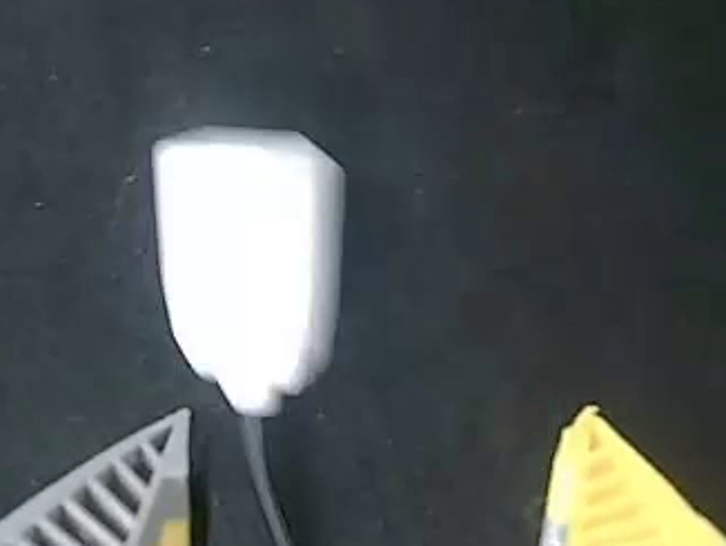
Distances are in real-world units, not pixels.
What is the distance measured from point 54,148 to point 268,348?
0.079 meters

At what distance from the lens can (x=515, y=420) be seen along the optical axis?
0.245m

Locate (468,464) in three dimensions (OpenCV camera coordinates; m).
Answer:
(0.025, 0.046, 0.247)

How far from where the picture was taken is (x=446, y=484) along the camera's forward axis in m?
0.247

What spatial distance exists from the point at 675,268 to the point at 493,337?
0.044 m

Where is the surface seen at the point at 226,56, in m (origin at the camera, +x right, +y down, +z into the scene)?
(-0.032, -0.051, 0.235)

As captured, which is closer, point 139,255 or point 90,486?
point 90,486

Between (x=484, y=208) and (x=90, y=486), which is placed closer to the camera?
(x=90, y=486)

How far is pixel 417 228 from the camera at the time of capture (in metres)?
0.240

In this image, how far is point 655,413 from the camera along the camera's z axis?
24.5cm

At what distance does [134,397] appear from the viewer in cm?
24.5

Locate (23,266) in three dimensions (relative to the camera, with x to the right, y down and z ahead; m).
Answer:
(-0.083, -0.002, 0.241)

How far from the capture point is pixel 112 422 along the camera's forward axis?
0.246 m

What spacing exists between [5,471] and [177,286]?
0.081m

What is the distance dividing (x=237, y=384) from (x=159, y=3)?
0.093 m

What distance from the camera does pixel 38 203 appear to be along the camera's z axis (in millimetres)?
240

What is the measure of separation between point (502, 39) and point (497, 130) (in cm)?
2.0

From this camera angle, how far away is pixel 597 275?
24.1 cm

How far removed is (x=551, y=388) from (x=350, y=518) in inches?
2.26

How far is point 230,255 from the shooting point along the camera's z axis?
0.202 meters

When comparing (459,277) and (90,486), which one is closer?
(90,486)
